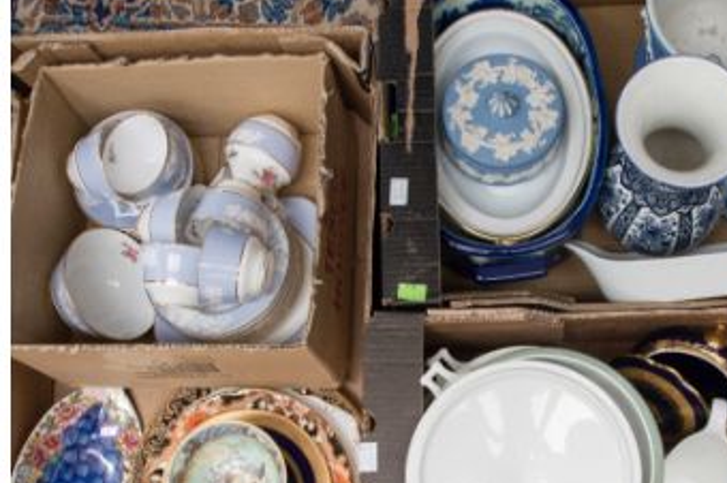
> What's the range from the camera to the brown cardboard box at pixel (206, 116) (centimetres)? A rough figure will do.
Approximately 138 cm
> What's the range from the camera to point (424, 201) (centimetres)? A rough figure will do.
Approximately 119 cm
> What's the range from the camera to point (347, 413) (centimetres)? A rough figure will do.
Approximately 134 cm
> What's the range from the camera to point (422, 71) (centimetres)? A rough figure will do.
Approximately 121 cm
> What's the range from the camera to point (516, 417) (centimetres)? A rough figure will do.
Approximately 117 cm
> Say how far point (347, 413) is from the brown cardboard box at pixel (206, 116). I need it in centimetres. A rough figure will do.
Approximately 32 cm
